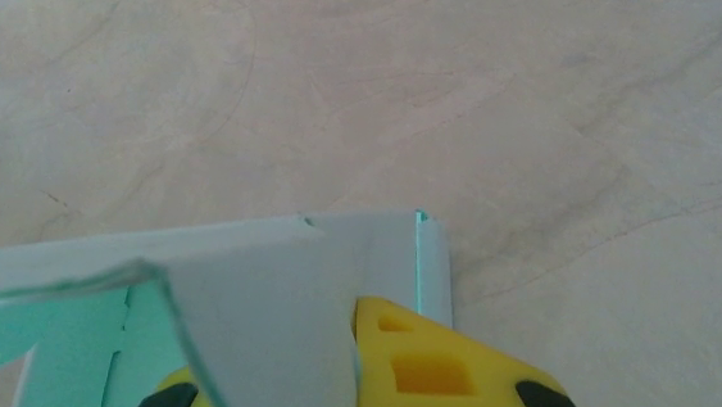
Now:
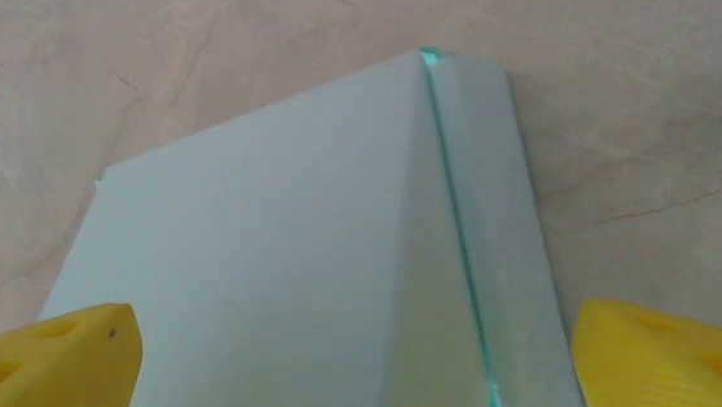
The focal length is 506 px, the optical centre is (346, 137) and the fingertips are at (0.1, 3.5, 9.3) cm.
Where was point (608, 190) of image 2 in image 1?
[477, 278]
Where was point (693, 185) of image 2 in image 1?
[527, 272]
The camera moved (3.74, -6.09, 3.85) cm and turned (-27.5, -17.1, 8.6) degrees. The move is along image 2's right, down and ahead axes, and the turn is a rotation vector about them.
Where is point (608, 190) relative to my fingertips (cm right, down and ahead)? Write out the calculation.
Same point in image 1: (477, 278)
Lens distortion: small
Without the rotation = (477, 278) rotated by (27.5, 17.1, -8.6) degrees = (661, -6)
Shift in y = -6 − 190 = -196 px
Pixels from centre = -6 − 137 = -143 px
Depth = (focal length × move down − pixels from centre × move ahead) ÷ shift = (506 × (-6.09) − (-143) × 3.85) ÷ (-196) = (-3081.54 − (-550.55)) ÷ (-196) = -2530.99 ÷ (-196) = 12.9 cm
Right of the camera = (x − centre x) × depth ÷ focal length = (608 − 346) × 12.9 ÷ 506 = 6.7 cm
Down from the camera = (y − centre y) × depth ÷ focal length = (190 − 137) × 12.9 ÷ 506 = 1.4 cm
From the fingertips = (right, down, depth) − fingertips = (6.7, 1.4, 12.9) − (0.1, 3.5, 9.3) = (6.6, -2.1, 3.6) cm
Is that point where the fingertips would close? no
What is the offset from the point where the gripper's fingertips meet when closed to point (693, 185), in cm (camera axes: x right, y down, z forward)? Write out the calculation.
Same point in image 1: (527, 272)
Lens distortion: small
Without the rotation = (527, 272) rotated by (27.5, 17.1, -8.6) degrees = (729, -22)
Shift in y = -22 − 185 = -207 px
Pixels from centre = -22 − 137 = -159 px
Depth = (focal length × move down − pixels from centre × move ahead) ÷ shift = (506 × (-6.09) − (-159) × 3.85) ÷ (-207) = (-3081.54 − (-612.15)) ÷ (-207) = -2469.39 ÷ (-207) = 11.9 cm
Right of the camera = (x − centre x) × depth ÷ focal length = (693 − 346) × 11.9 ÷ 506 = 8.2 cm
Down from the camera = (y − centre y) × depth ÷ focal length = (185 − 137) × 11.9 ÷ 506 = 1.1 cm
From the fingertips = (right, down, depth) − fingertips = (8.2, 1.1, 11.9) − (0.1, 3.5, 9.3) = (8.1, -2.4, 2.6) cm
Is that point where the fingertips would close? no
